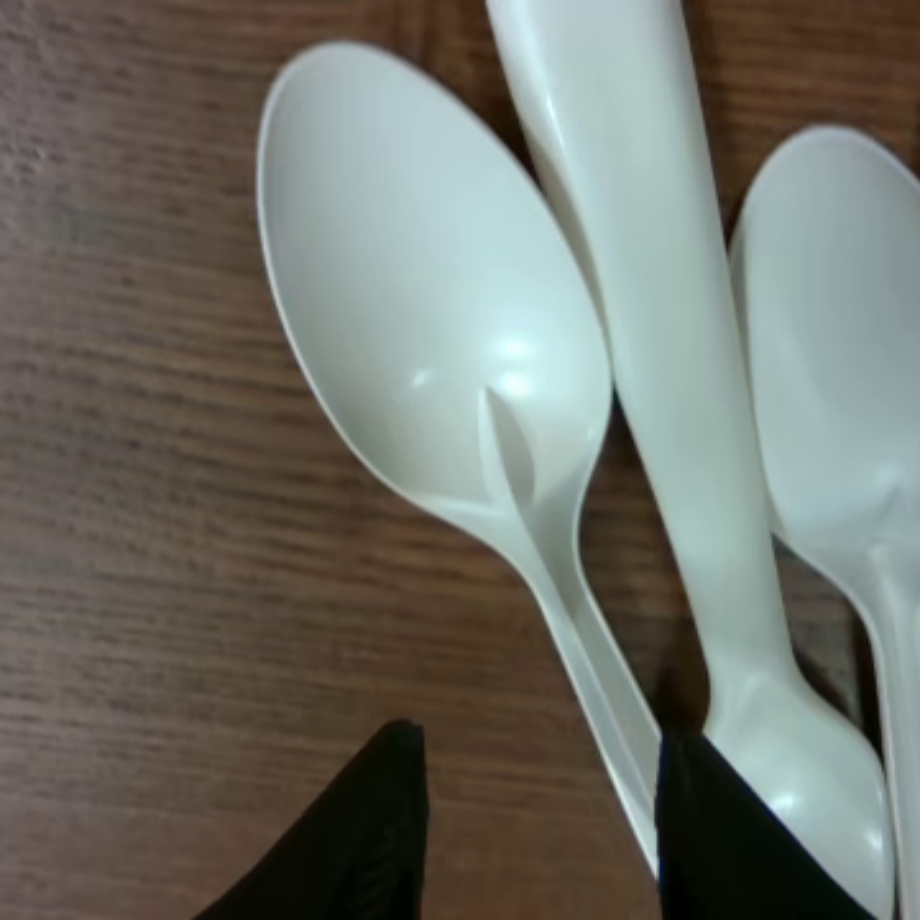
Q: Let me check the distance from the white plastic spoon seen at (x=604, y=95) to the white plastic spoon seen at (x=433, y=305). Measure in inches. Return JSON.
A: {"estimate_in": 1.3}
